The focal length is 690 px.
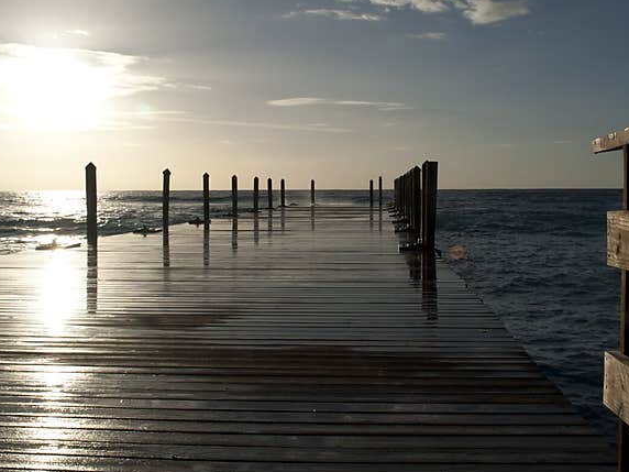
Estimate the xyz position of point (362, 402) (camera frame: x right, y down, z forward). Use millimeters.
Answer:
(257, 889, 3712)

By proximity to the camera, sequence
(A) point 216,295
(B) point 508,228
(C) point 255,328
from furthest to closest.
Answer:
(B) point 508,228 → (A) point 216,295 → (C) point 255,328

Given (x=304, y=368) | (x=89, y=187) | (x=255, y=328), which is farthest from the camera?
(x=89, y=187)

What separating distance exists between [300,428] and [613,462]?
139 centimetres

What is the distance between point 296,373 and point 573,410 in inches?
64.9

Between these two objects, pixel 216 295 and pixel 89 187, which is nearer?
pixel 216 295

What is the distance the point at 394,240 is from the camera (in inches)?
564

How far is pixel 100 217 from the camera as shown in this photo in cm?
4672

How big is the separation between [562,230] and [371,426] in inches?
1413

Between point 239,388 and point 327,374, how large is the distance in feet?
1.89

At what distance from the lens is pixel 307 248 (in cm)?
1275

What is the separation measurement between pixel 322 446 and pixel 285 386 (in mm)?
961

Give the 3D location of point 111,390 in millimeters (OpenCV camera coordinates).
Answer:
(-1136, 865, 3952)

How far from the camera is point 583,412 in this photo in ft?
22.8

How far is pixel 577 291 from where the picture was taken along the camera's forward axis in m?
15.4

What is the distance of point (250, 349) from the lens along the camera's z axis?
4.96m

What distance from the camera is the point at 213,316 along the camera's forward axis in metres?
6.20

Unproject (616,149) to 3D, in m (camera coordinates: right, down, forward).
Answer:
(0.87, -0.25, 1.97)

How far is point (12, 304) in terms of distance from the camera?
682cm

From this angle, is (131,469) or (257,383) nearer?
(131,469)

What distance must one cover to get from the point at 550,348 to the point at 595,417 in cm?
316

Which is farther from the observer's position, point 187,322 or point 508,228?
point 508,228

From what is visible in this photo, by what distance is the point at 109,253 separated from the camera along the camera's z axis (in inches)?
465
